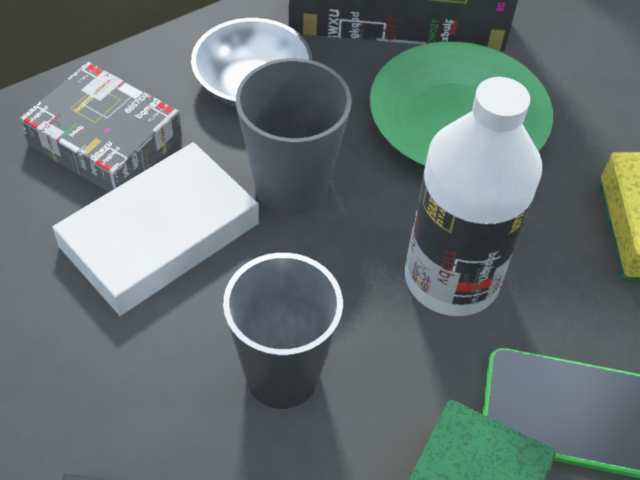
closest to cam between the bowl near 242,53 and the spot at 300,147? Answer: The spot at 300,147, I think.
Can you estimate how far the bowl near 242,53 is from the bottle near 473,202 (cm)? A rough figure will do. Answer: About 31 centimetres.
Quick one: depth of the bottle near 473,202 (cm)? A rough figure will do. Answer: It's about 54 centimetres away.
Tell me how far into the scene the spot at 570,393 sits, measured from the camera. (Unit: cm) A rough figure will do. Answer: Close to 60 centimetres.
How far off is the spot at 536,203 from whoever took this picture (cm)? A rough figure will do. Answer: Close to 70 centimetres.
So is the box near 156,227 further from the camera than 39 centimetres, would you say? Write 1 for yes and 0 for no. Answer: 1
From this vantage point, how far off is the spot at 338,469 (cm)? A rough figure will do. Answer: About 57 centimetres.
